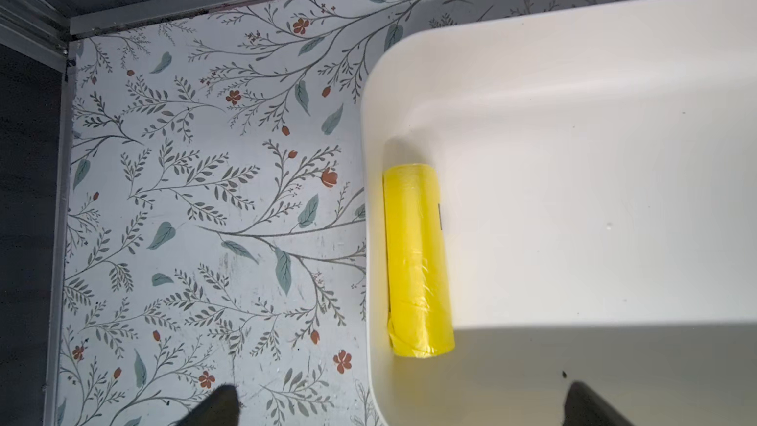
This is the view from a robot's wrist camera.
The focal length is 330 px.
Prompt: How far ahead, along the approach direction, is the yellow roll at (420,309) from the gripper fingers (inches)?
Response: Approximately 4.5in.

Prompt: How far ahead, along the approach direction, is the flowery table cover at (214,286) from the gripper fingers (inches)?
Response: Approximately 7.1in.

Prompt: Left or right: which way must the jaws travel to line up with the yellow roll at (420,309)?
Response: Right.

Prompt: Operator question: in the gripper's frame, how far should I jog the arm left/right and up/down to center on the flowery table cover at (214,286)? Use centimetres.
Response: 16.9cm left and 10.5cm down.

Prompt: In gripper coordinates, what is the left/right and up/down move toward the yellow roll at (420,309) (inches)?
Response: 0.6in right and 2.7in down.

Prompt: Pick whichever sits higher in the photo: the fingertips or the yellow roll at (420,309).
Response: The yellow roll at (420,309).

